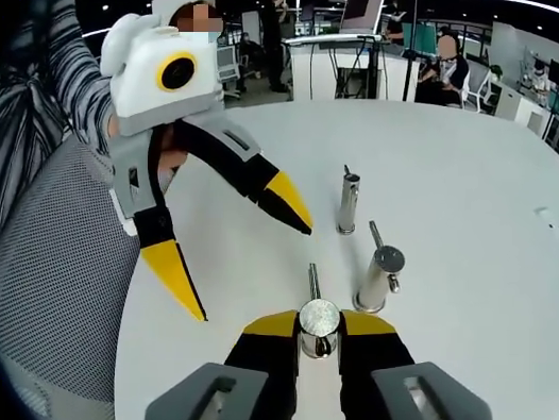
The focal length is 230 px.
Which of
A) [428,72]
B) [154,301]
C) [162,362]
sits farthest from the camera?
[428,72]

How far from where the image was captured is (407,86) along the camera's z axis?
1425 millimetres

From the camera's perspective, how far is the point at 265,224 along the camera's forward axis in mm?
237

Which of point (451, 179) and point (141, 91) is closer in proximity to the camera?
point (141, 91)

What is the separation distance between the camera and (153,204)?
0.120m

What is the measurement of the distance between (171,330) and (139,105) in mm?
175

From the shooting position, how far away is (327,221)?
0.752 feet

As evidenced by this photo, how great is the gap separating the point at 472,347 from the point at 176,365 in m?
0.245

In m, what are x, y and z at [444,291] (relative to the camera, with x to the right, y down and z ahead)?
(0.144, 0.074, 0.150)

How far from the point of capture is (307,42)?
46.1 cm

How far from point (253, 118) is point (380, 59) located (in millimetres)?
1793

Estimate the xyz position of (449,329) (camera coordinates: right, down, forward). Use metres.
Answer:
(0.136, 0.100, 0.126)

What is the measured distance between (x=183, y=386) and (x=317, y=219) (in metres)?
0.204

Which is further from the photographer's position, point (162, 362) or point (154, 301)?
point (154, 301)

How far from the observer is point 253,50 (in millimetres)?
3548

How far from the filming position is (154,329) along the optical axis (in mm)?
162

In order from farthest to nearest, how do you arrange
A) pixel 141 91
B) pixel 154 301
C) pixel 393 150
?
pixel 393 150 → pixel 154 301 → pixel 141 91

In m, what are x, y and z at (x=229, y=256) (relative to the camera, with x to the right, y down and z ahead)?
(-0.050, 0.045, 0.213)

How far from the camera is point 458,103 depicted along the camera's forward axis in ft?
5.066

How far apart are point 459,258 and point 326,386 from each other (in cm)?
17.5

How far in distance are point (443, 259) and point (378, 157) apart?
7.27 inches

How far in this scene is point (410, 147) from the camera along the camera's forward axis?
1.063ft

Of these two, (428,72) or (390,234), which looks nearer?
(390,234)
